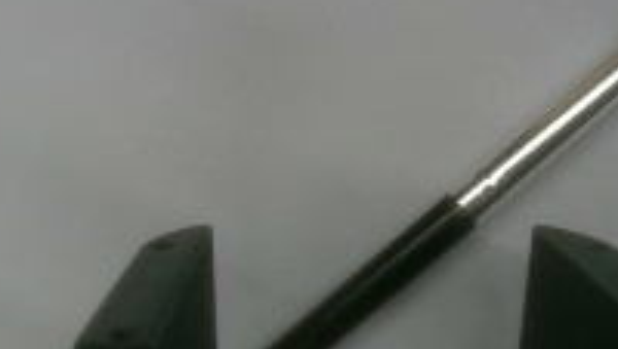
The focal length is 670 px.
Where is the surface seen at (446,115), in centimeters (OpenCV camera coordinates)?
(2.6, -1.1, 12.6)

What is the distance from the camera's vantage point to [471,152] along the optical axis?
12.5 cm

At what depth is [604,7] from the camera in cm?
12.4

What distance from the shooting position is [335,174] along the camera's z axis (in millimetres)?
128

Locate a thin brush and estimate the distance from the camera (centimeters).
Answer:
(520, 152), 12.3 centimeters

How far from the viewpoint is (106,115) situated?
0.136 metres

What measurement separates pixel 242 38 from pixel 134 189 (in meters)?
0.037

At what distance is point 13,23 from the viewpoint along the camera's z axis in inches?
5.54

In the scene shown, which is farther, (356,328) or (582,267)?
(356,328)

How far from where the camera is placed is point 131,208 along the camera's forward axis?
134mm

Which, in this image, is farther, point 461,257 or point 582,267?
point 461,257

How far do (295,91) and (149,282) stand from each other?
6.0cm

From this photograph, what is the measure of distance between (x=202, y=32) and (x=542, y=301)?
0.082 m

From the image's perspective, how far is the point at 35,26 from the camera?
0.459 feet

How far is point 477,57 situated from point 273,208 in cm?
4.7

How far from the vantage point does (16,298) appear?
0.136 metres

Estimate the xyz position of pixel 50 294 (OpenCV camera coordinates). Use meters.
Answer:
(-0.053, 0.025, 0.135)

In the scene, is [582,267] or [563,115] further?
[563,115]
